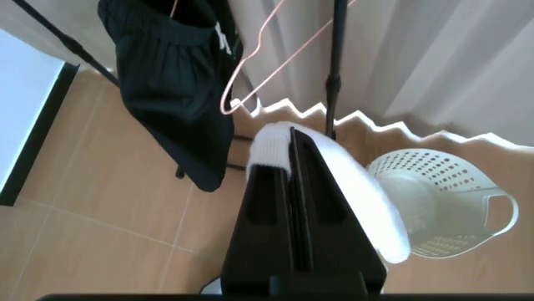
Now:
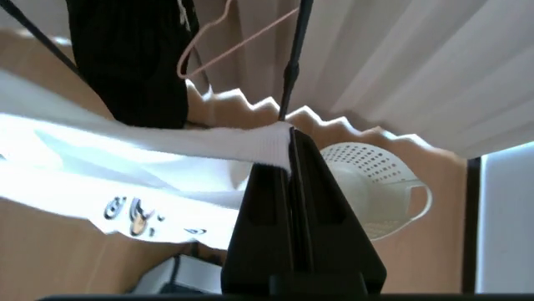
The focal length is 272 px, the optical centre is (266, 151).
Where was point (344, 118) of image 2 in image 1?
[401, 122]
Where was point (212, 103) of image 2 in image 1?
[261, 116]
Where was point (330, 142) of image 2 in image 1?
[388, 149]
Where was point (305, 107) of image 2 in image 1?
[358, 112]
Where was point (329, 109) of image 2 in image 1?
[382, 113]
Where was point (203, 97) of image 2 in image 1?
[251, 113]
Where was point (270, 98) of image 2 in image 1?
[320, 104]
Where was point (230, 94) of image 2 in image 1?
[279, 106]
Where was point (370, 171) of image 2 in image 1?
[436, 179]
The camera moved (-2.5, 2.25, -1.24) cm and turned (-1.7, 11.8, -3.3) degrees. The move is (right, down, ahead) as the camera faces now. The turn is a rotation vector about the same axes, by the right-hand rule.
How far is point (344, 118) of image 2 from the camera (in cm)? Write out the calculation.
Match in image 1: (401, 122)
Lens distortion: small
With the camera's turn undone = (401, 122) rotated by (1.7, -11.8, 3.3) degrees = (339, 122)
Shift in x = 339 − 344 = -5 px, too small to triangulate
Estimated depth ≈ 142.2 cm
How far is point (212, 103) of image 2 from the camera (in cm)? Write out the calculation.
Match in image 1: (261, 116)
Lens distortion: small
With the camera's turn undone = (261, 116) rotated by (1.7, -11.8, 3.3) degrees = (206, 105)
Shift in x = 206 − 212 = -6 px, too small to triangulate
Estimated depth ≈ 148.0 cm
